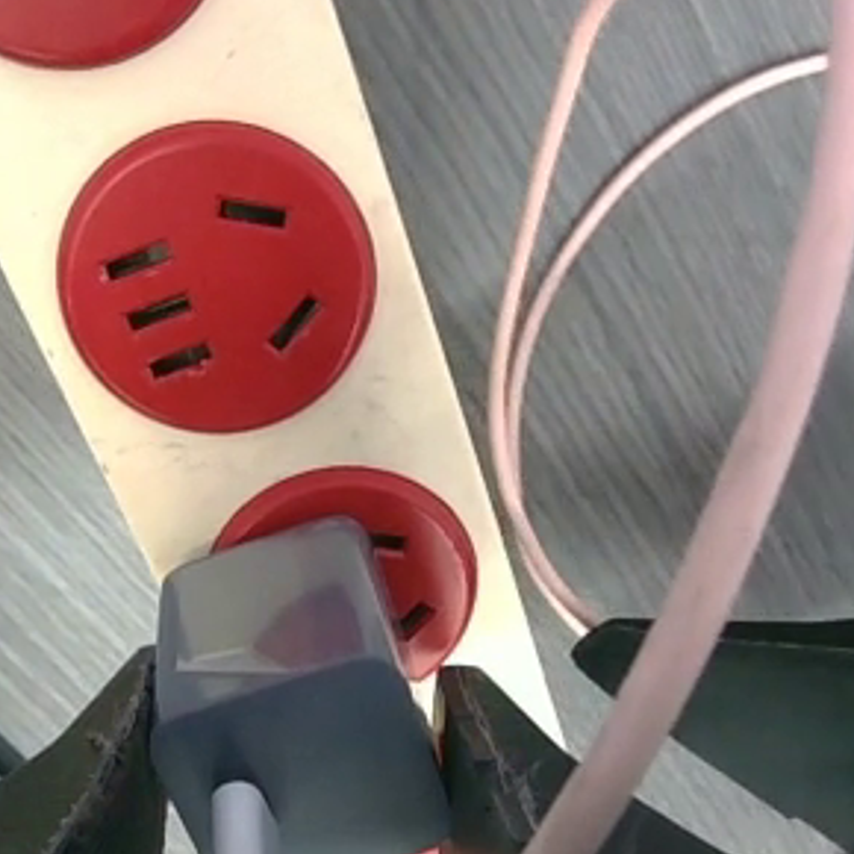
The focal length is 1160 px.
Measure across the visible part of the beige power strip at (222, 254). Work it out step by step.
True span ~ 4.4 cm
Opposite edges: (39, 345), (385, 174)
Apparent span = sqrt((385 - 39)**2 + (345 - 174)**2) = 386 px
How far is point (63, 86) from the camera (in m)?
0.119
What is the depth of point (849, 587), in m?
0.275
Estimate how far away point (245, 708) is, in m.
0.123
